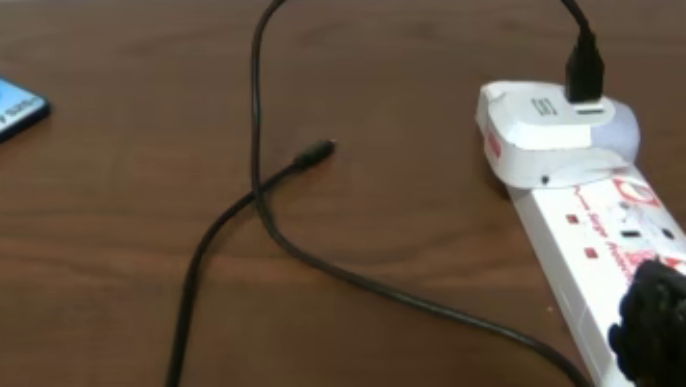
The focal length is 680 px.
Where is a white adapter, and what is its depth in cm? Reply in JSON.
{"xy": [562, 148], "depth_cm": 32.6}
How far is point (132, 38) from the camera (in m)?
0.546
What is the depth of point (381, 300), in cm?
30.9
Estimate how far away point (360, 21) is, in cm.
55.3
